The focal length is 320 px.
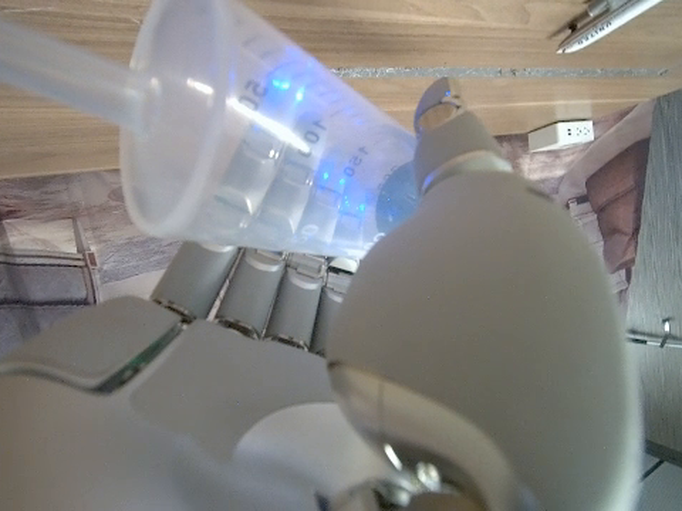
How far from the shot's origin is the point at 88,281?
452mm

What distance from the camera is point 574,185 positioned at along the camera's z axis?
0.999 m

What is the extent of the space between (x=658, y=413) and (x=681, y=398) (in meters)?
0.141

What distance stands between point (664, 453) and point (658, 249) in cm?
105.3

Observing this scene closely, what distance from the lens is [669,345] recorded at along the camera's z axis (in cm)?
183.7

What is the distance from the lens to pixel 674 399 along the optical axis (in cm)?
184.9

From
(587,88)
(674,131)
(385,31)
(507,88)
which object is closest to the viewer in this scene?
(385,31)

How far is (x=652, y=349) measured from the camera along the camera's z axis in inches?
74.36

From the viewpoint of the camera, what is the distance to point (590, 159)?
1.012 meters

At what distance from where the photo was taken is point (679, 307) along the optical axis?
5.877 feet

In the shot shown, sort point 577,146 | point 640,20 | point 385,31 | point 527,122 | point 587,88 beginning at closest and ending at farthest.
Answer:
point 385,31 < point 640,20 < point 587,88 < point 527,122 < point 577,146

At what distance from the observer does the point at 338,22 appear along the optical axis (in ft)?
0.855

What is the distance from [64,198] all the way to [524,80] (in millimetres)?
697

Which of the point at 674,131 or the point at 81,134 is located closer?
the point at 81,134

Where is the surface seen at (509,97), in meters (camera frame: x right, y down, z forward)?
(0.280, -0.246, 0.573)

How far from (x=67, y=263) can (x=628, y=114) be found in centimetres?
138.5

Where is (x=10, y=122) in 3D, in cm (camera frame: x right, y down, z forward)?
(-31.3, -11.6, 27.8)

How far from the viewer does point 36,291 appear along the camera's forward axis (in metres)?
0.425

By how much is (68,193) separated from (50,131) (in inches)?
6.44

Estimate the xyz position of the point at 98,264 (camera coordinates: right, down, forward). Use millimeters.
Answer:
(-374, 13, 458)

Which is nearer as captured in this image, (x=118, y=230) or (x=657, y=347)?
(x=118, y=230)

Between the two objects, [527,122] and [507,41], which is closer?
[507,41]
